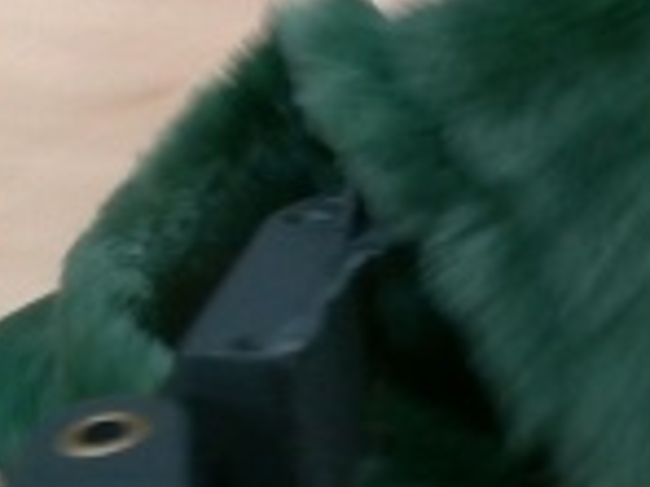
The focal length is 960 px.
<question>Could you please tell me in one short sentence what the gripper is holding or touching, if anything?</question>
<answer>The gripper appears to be touching a soft, furry green object that is pressed around its dark finger.</answer>
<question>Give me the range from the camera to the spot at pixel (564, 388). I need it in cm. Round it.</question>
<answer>8 cm</answer>
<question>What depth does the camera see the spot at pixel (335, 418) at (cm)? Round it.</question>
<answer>8 cm</answer>
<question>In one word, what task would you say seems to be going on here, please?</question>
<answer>Grasping</answer>
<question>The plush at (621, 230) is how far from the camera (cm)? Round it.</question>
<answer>8 cm</answer>
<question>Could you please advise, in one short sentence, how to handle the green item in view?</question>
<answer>Grip it gently but firmly, since it is soft and will squash, and avoid pulling on its fur.</answer>
